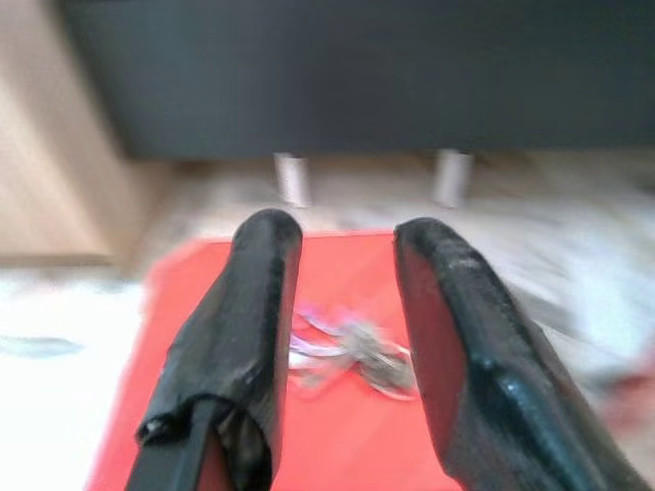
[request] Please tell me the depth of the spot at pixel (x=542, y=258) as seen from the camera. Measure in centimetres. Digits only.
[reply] 94.6
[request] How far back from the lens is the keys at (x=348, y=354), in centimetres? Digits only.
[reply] 28.6
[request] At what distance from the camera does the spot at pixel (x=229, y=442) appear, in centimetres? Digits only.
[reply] 6.2
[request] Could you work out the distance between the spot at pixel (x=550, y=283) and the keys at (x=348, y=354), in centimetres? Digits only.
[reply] 76.9
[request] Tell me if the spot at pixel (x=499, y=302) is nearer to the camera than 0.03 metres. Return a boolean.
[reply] False
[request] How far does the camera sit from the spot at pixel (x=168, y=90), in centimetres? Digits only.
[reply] 81.9
